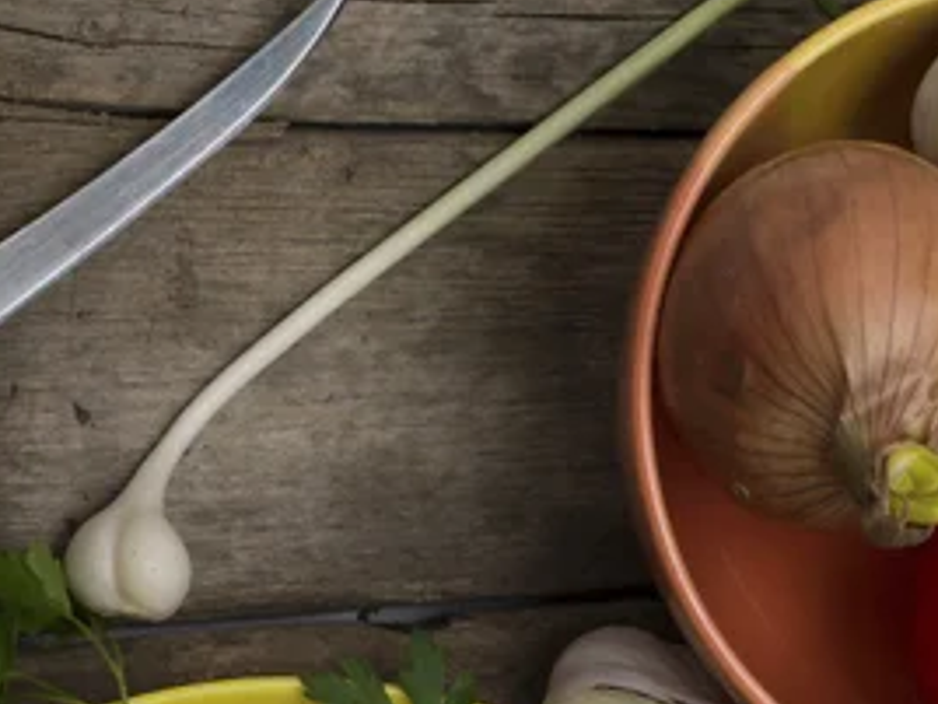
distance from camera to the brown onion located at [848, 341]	0.613 m
